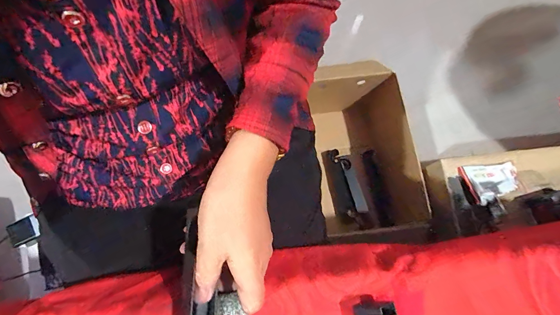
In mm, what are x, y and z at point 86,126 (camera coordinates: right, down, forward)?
(-169, -27, 261)

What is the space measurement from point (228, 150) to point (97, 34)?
124mm

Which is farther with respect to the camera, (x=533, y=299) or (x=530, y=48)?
(x=530, y=48)

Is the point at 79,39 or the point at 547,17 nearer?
the point at 79,39

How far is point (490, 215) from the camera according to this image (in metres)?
0.66

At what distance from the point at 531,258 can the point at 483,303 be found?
2.82 inches

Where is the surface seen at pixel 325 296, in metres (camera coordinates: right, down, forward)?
(0.043, 0.134, 0.303)

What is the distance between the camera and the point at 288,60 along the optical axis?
0.28 m

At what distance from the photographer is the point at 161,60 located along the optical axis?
230 mm

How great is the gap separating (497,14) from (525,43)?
170mm

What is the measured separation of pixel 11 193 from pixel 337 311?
940 millimetres

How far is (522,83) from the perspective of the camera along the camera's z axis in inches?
47.31

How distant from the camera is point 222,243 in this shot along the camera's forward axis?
0.24 meters

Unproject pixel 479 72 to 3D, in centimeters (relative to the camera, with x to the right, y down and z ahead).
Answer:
(78.3, -33.5, 132.5)

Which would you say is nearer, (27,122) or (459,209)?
(27,122)

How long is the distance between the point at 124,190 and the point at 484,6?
4.914 ft

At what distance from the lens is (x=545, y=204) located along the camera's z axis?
669 mm

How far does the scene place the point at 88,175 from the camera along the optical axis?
301 millimetres

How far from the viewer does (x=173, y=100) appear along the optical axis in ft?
0.91

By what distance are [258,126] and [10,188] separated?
91.4cm

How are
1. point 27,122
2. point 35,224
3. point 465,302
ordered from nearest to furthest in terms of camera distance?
point 27,122 < point 465,302 < point 35,224

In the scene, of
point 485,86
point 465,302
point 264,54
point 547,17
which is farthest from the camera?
point 485,86

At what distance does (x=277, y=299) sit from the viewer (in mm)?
301
